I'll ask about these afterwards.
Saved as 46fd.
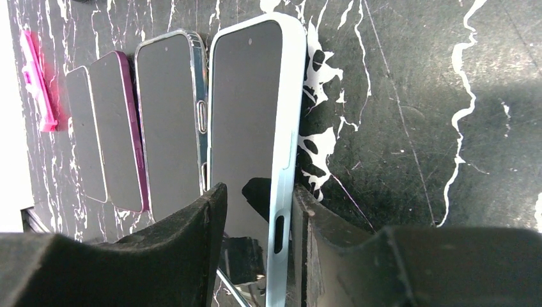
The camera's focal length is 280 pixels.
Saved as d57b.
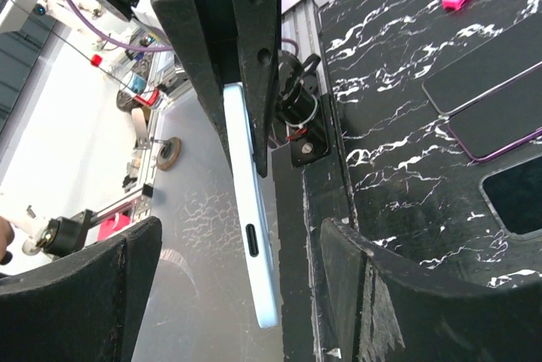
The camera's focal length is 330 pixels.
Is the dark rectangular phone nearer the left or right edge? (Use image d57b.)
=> right
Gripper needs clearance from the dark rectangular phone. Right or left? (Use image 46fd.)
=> right
